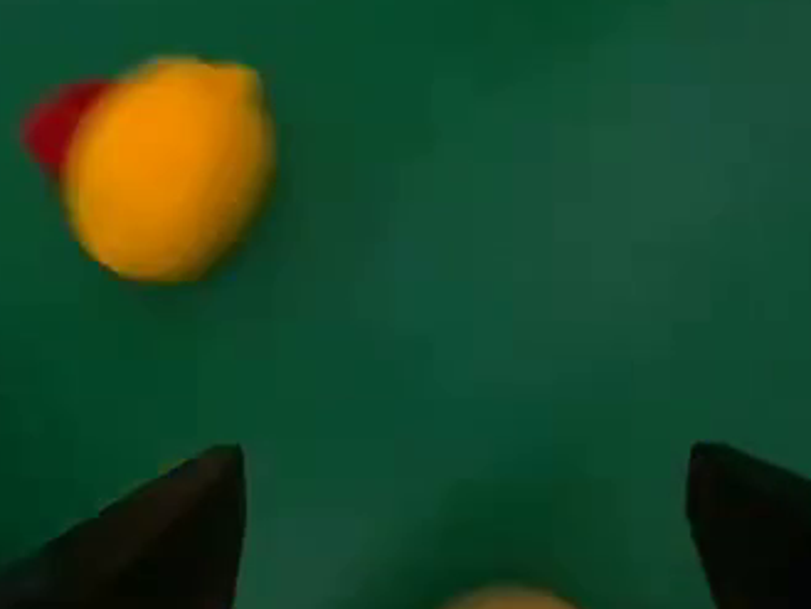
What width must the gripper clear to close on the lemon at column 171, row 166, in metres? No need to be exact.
0.07 metres
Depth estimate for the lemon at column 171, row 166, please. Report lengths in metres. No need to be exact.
0.23 metres
